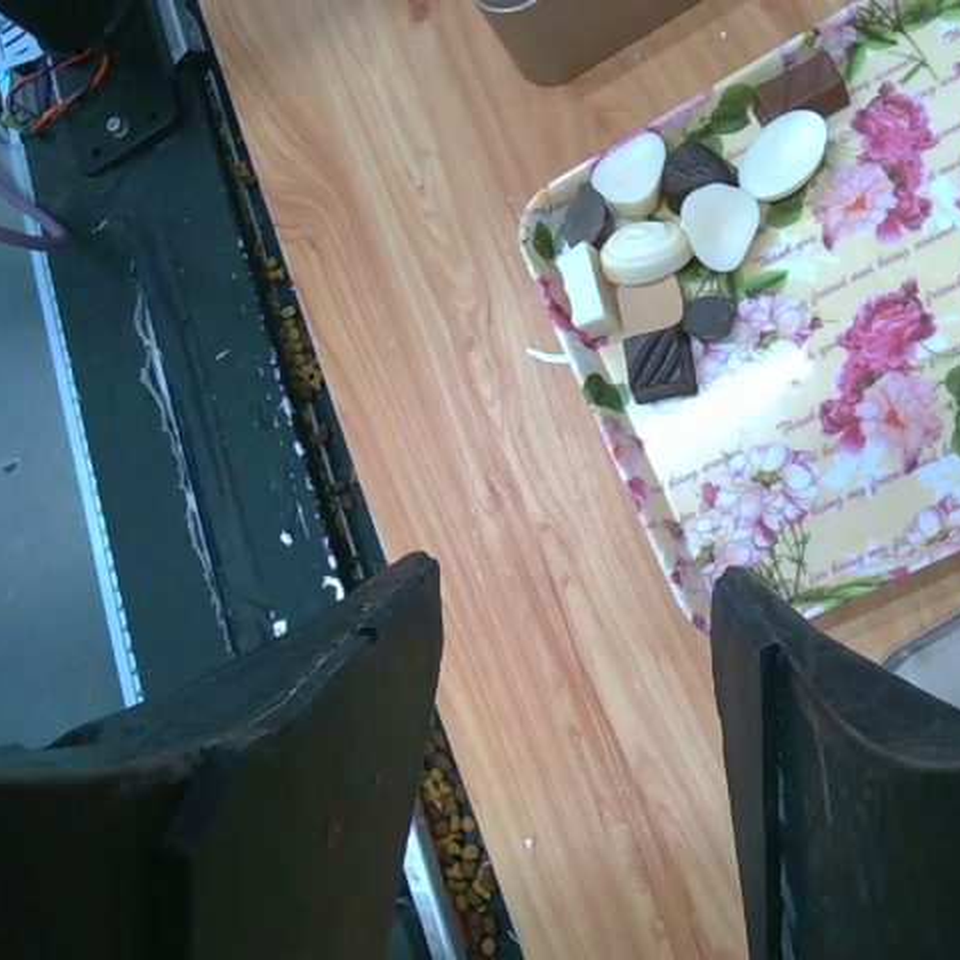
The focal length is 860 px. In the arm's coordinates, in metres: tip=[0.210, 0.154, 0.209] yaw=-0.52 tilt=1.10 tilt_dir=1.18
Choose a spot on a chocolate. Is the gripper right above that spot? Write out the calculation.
Chocolate: pixel (807, 89)
Going straight down, the gripper lands at: (723, 619)
Gap right in the image ≈ 0.043 m
Gap up in the image ≈ 0.211 m
Image right, in the arm's axes = (cos(yaw), sin(yaw)) = (cos(-0.52), sin(-0.52)) = (0.868, -0.497)
Image up, in the arm's axes = (-sin(yaw), cos(yaw)) = (0.497, 0.868)
Move = gap right × image right + gap up × image up = 0.043 × (0.868, -0.497) + 0.211 × (0.497, 0.868) = (0.142, 0.162) m
New position = tip + move = (0.210, 0.154) + (0.142, 0.162) = (0.352, 0.316) m
Distance to move = √(0.142² + 0.162²) = 0.215 m
Lined up (within 0.02 m)? 0.215 ≥ 0.02, so no
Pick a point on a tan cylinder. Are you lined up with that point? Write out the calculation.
Tan cylinder: pixel (561, 45)
Going straight down, the gripper lands at: (723, 619)
Gap right in the image ≈ -0.060 m
Gap up in the image ≈ 0.248 m
Image right, in the arm's axes = (cos(yaw), sin(yaw)) = (cos(-0.52), sin(-0.52)) = (0.868, -0.497)
Image up, in the arm's axes = (-sin(yaw), cos(yaw)) = (0.497, 0.868)
Move = gap right × image right + gap up × image up = -0.060 × (0.868, -0.497) + 0.248 × (0.497, 0.868) = (0.071, 0.245) m
New position = tip + move = (0.210, 0.154) + (0.071, 0.245) = (0.281, 0.399) m
Distance to move = √(0.071² + 0.245²) = 0.255 m
Lined up (within 0.02 m)? 0.255 ≥ 0.02, so no
